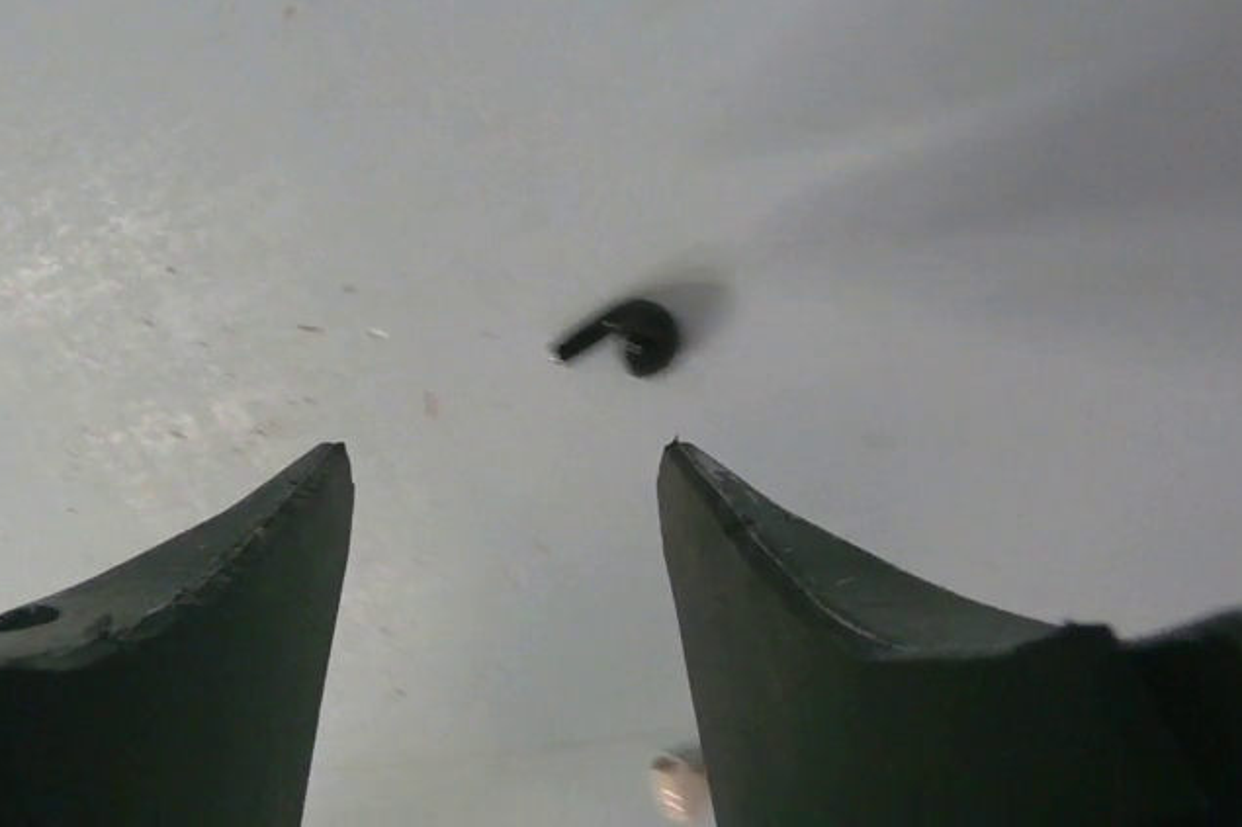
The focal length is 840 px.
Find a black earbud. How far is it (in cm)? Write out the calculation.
Location: (636, 319)
Endpoints: (584, 326), (680, 345)
Size in pixels = √((680 − 584)² + (345 − 326)²) = 98 px
True size ≈ 2.2 cm
Depth = focal length × true size ÷ size in pixels = 840 × 2.2 ÷ 98 = 18.9 cm
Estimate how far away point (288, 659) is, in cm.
10.6
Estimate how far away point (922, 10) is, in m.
0.153
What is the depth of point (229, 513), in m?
0.105
